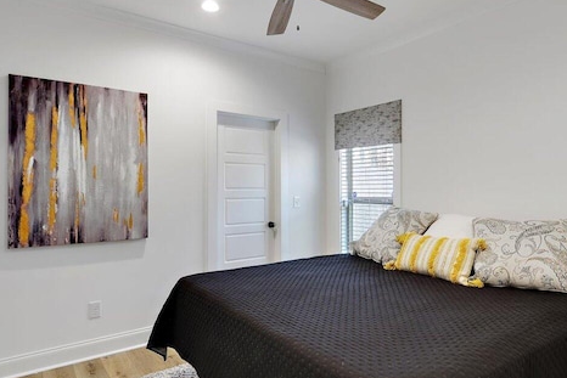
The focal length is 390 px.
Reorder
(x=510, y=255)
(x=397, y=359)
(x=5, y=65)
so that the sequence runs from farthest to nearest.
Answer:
(x=5, y=65)
(x=510, y=255)
(x=397, y=359)

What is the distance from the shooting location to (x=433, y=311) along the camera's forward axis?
1695 mm

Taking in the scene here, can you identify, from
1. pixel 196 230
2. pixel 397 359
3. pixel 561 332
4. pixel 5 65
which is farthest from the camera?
pixel 196 230

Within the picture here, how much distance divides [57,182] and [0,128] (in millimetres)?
477

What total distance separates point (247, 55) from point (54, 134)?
1.85 m

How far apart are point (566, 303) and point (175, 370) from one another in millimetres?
2454

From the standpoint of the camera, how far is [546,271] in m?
1.98

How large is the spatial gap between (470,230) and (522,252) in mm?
476

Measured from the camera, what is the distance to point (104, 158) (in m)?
3.15

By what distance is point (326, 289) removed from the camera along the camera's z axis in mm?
2113

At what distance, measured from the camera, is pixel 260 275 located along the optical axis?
247cm

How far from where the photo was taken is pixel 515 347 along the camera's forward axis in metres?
1.32

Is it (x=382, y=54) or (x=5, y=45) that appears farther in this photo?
(x=382, y=54)

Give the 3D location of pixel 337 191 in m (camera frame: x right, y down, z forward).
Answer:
(0.61, 0.03, 4.29)

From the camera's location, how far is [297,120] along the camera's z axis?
14.0ft

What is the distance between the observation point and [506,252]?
219 centimetres

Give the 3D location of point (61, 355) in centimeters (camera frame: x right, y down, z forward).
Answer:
(-161, 123, 296)

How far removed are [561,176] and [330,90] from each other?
262 centimetres

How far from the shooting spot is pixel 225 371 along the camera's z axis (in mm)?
1776

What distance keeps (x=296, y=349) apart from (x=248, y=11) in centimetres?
268

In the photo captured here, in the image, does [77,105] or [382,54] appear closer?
[77,105]

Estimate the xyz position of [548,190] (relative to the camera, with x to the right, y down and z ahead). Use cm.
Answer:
(179, 1, 247)

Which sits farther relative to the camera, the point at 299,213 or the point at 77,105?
the point at 299,213
